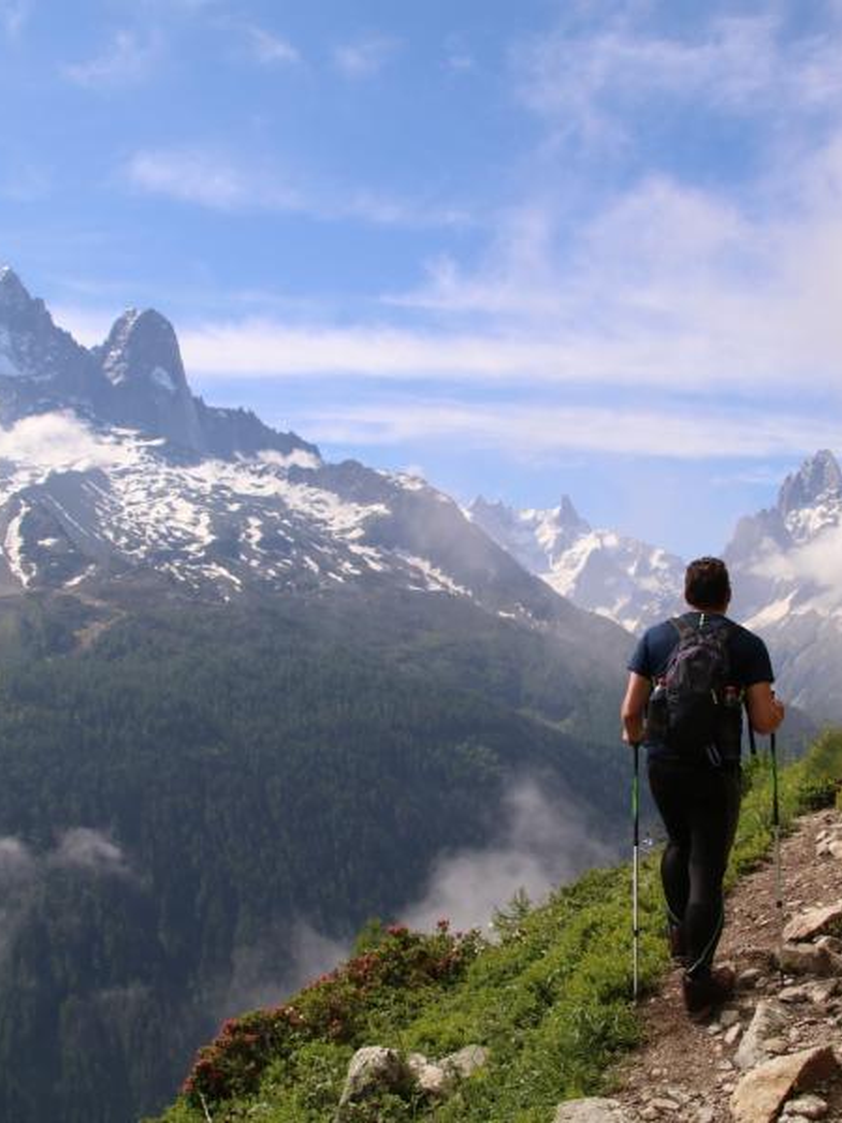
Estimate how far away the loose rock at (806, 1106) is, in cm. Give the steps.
Opposite edges: (782, 1108), (828, 1108)
Physical span ≈ 33.7 cm
Apparent span = 828 − 782 = 46 px
Focal length ≈ 1040 px
Distance from the camera = focal length × physical span / apparent span = 1040 × 33.7 / 46 = 761.9 cm
